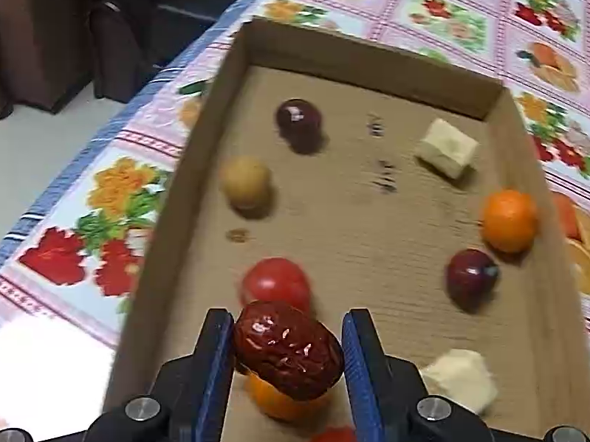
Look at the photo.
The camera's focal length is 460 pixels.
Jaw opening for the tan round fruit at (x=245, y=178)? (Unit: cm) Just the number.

2.6

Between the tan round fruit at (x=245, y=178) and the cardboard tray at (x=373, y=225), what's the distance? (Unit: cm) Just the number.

7.6

